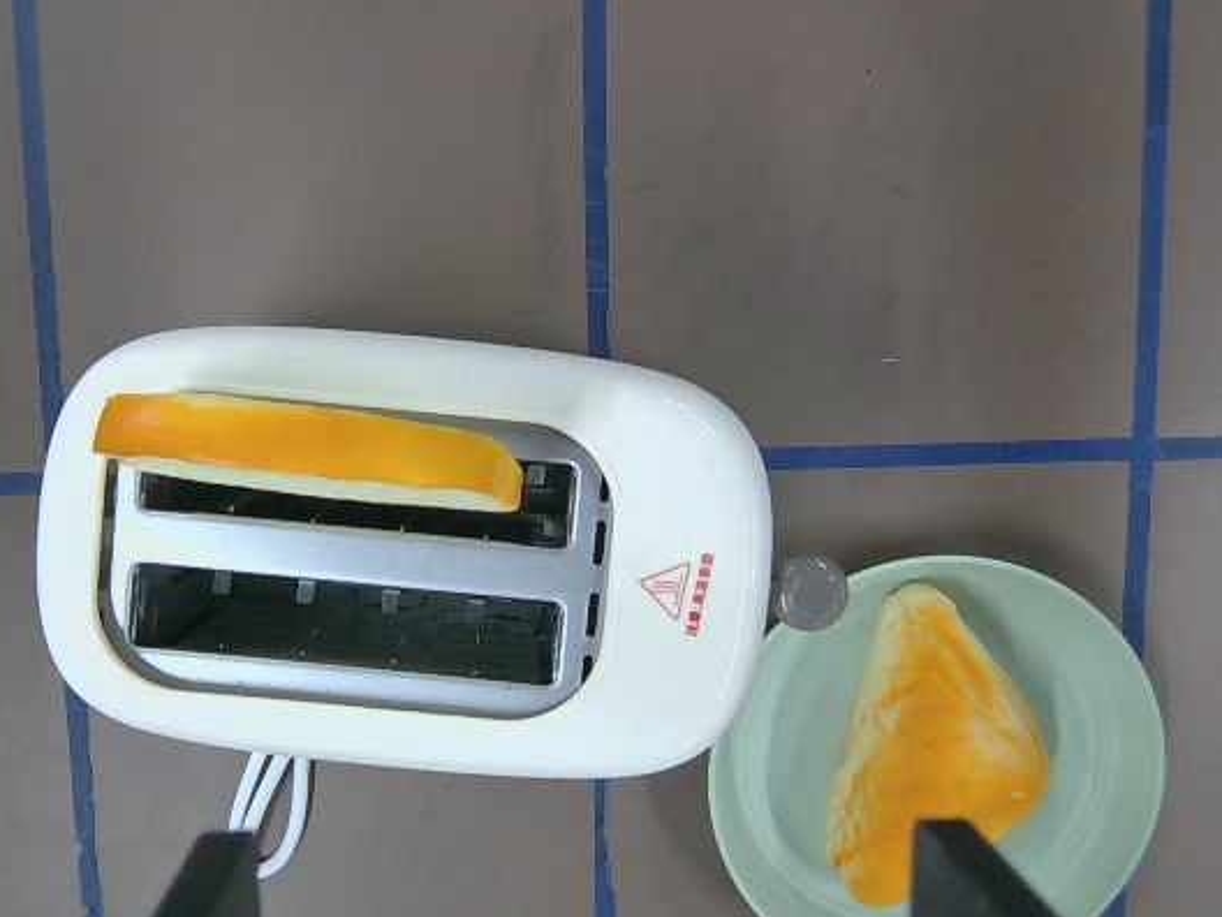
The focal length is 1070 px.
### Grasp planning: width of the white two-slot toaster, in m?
~0.128m.

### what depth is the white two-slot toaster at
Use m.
~0.318m.

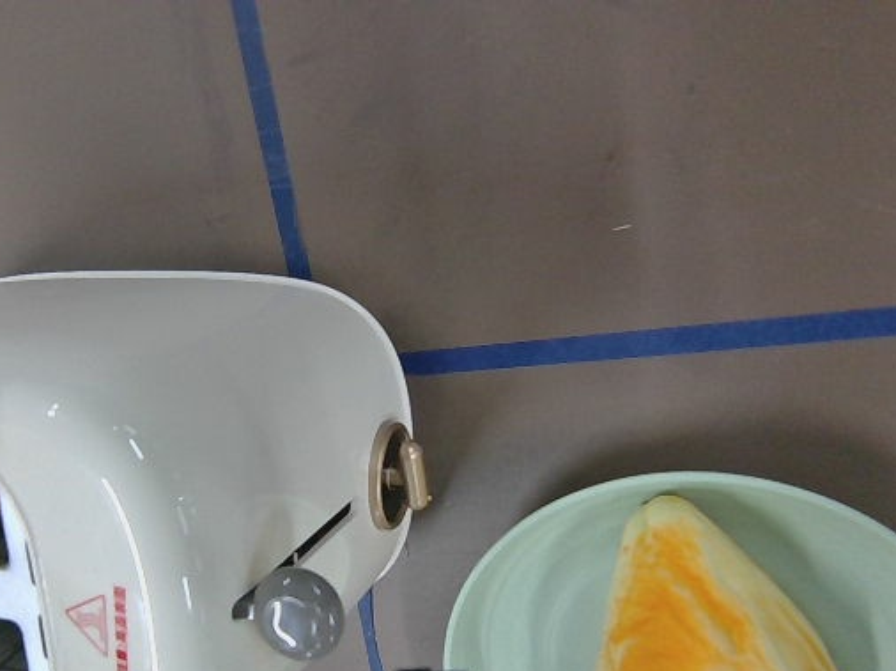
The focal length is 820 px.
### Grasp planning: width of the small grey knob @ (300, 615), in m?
~0.022m.

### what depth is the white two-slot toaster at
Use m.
~0.197m.

